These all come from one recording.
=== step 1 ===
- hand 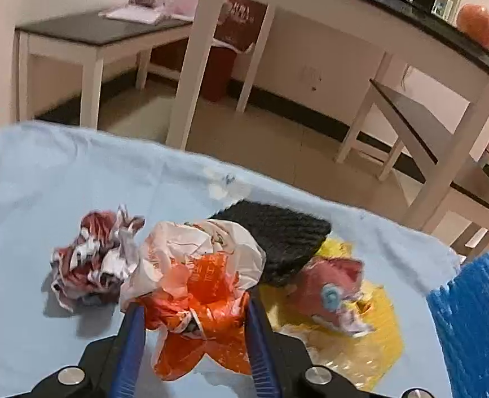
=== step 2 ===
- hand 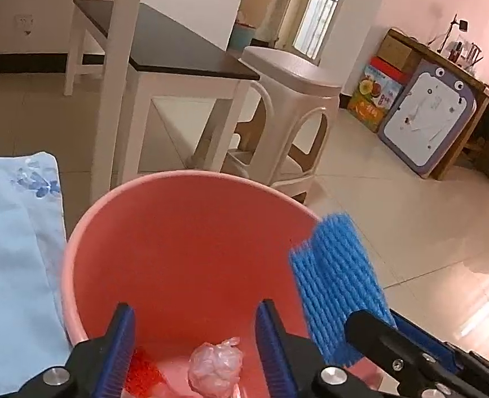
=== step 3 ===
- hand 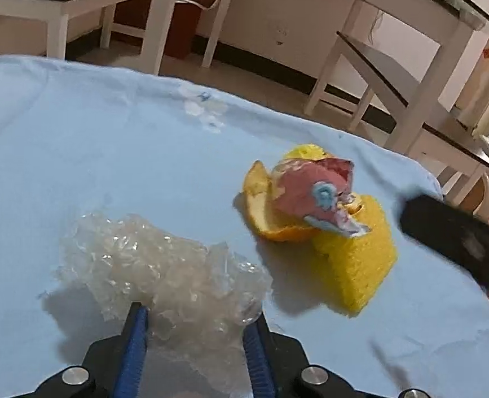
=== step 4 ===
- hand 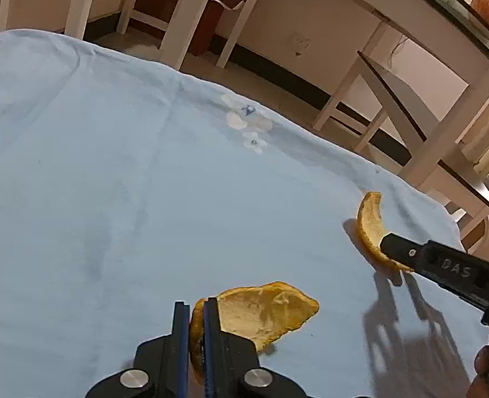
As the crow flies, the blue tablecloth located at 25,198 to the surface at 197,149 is 12.8 cm.
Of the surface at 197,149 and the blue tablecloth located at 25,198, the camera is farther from the surface at 197,149.
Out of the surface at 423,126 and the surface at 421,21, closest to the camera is the surface at 421,21.
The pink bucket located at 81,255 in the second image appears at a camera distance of 18.7 cm.
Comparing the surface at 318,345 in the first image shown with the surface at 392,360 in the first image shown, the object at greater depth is the surface at 392,360 in the first image shown.
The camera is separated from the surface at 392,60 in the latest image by 164.5 cm.
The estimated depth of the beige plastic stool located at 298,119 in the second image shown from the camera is 95.7 cm.
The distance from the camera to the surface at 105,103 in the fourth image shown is 23.1 cm.
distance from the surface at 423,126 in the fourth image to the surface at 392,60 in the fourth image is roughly 93.9 cm
